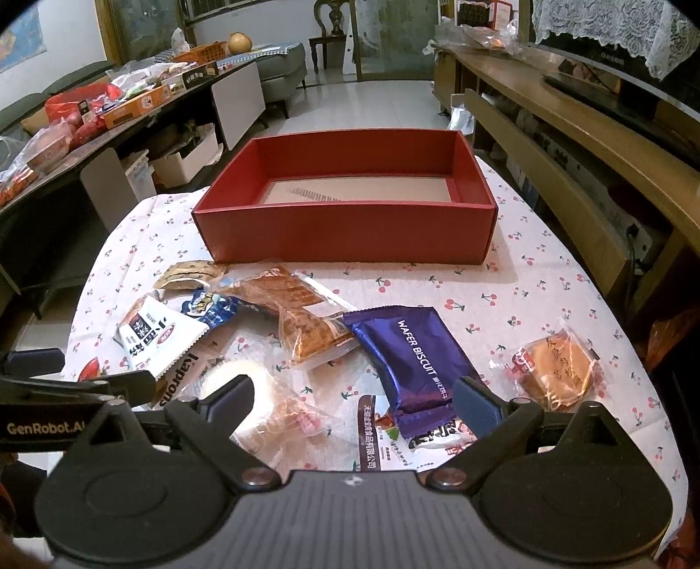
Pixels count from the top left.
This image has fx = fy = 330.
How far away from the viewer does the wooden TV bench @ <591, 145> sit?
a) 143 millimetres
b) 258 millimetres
b

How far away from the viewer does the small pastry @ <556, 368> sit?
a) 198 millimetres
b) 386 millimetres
a

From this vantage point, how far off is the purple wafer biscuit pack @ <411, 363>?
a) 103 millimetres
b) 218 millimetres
b

